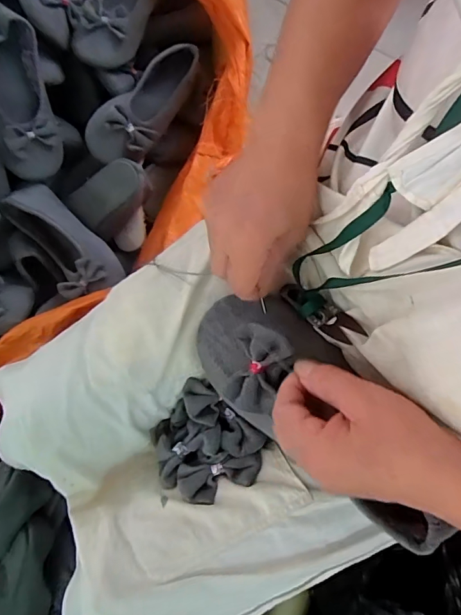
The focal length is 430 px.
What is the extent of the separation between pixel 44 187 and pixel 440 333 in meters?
0.619

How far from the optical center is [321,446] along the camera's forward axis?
0.873 feet

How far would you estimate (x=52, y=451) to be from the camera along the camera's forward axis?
378 mm

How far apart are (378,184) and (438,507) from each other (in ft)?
0.619

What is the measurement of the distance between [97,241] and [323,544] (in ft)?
1.646

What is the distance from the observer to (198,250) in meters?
0.401

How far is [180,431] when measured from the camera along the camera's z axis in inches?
16.31

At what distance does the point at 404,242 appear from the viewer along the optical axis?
24.5 centimetres

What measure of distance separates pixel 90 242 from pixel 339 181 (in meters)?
0.444

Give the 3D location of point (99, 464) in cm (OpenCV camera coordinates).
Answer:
(-12.3, 14.7, 41.6)

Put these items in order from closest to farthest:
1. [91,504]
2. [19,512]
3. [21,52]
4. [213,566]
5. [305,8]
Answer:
[305,8]
[213,566]
[91,504]
[19,512]
[21,52]

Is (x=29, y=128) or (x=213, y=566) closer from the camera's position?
(x=213, y=566)

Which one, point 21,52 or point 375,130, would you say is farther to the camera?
point 21,52

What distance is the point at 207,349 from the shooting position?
0.372m

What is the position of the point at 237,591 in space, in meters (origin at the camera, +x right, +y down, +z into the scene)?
(0.006, 0.225, 0.358)

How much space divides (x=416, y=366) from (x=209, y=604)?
25.5 cm

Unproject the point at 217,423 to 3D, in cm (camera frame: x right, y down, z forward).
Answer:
(-1.2, 10.3, 39.6)

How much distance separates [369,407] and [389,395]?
0.057ft

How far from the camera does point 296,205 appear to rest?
0.308 meters

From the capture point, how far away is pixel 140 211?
27.74 inches

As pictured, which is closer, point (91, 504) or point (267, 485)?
point (267, 485)

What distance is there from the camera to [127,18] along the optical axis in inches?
25.00

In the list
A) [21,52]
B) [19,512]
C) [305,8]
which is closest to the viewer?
[305,8]
